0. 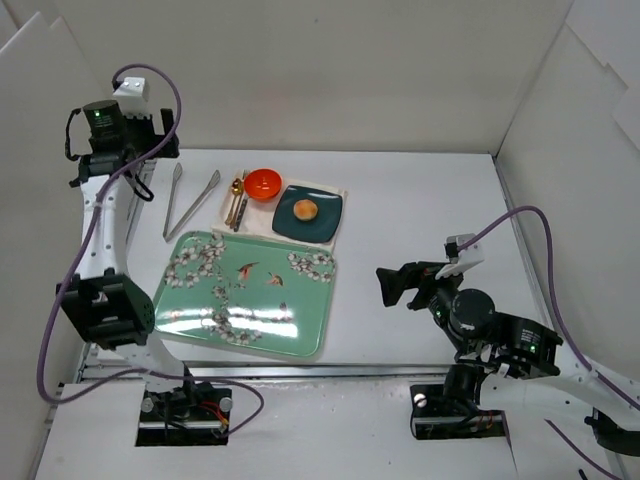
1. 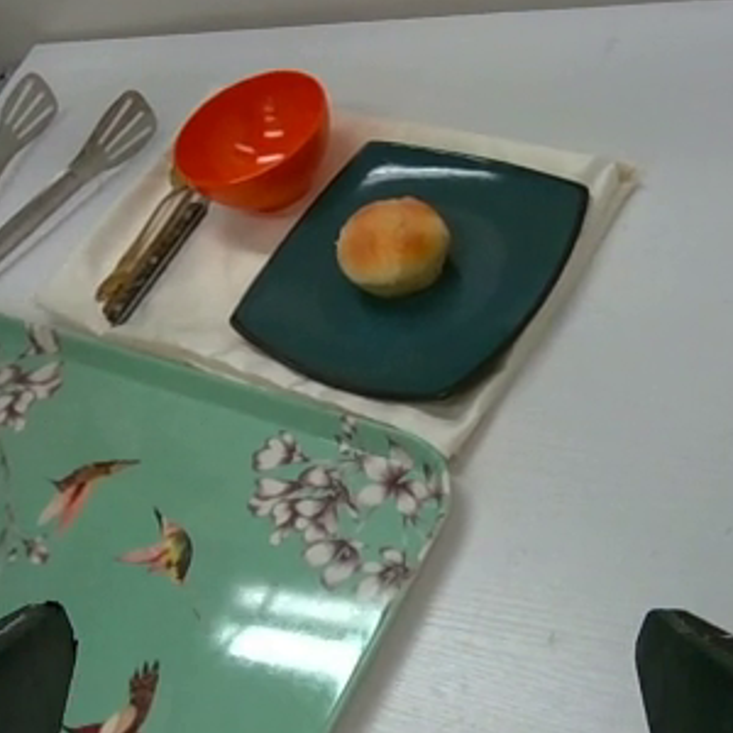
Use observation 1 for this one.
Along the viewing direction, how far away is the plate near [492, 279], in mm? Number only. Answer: 555
